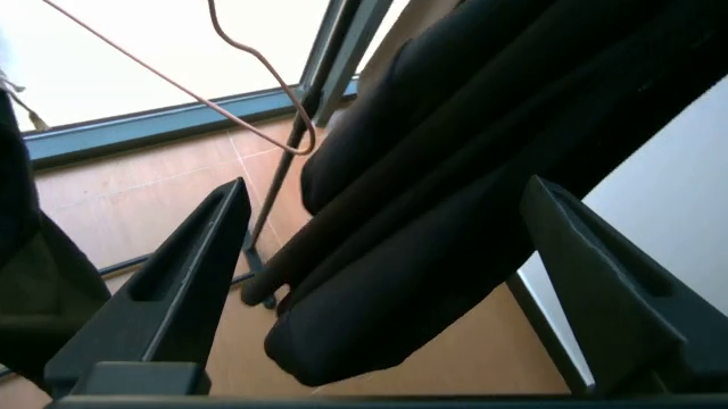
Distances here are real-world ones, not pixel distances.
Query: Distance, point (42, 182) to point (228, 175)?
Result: They're about 52.7 cm apart.
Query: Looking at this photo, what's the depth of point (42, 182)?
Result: Maybe 109.7 cm.
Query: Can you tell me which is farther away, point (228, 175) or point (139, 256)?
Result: The more distant is point (228, 175).
